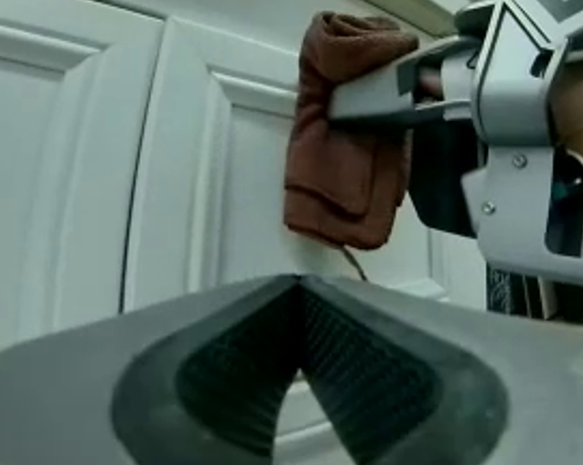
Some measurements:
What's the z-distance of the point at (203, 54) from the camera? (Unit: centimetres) Roughly 17.8 centimetres.
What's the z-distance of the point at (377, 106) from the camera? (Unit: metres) Roughly 0.162 metres.
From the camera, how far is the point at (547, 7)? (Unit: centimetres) Roughly 8.5 centimetres.
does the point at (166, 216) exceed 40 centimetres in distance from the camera No.
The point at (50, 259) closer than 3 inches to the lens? No.
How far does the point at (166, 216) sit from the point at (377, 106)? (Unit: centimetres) Roughly 13.2 centimetres.
